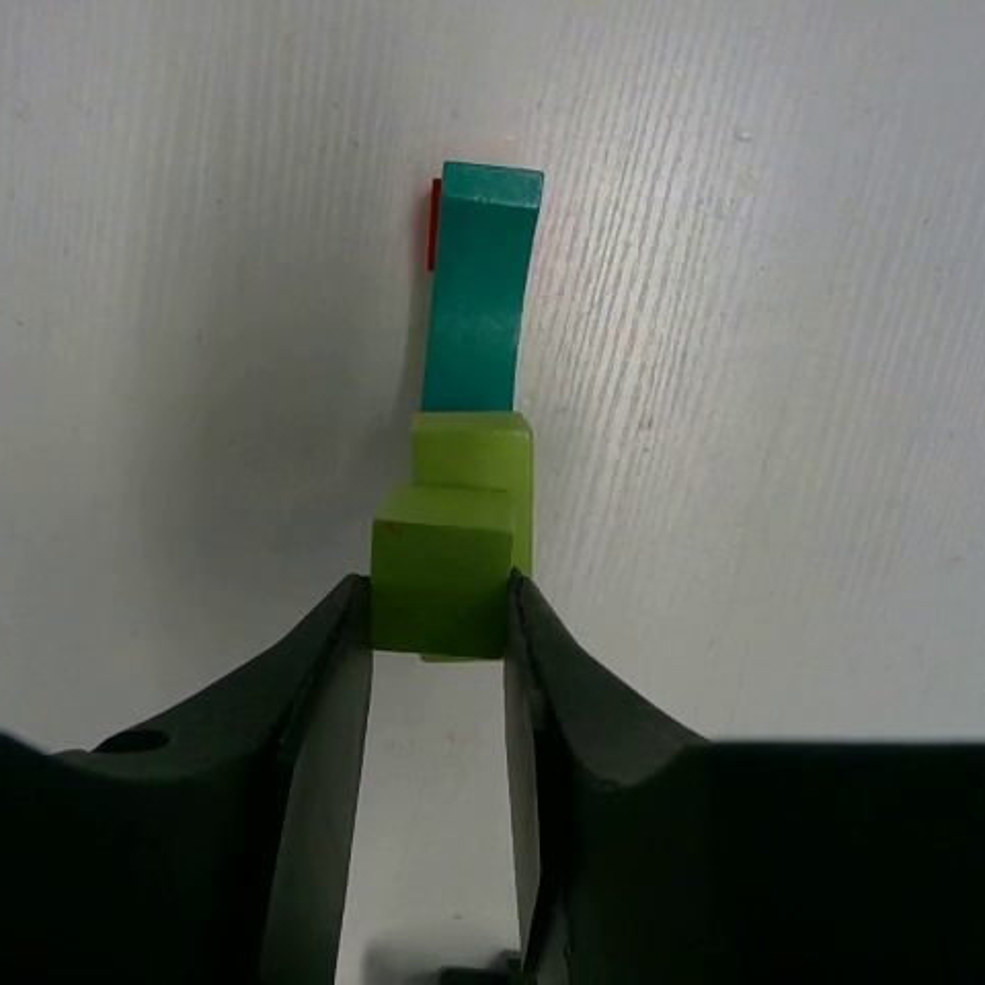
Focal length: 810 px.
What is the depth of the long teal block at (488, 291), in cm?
21.4
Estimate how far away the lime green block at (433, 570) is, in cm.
13.7
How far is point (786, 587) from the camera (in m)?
0.272
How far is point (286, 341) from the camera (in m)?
0.250
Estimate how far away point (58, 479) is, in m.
0.261
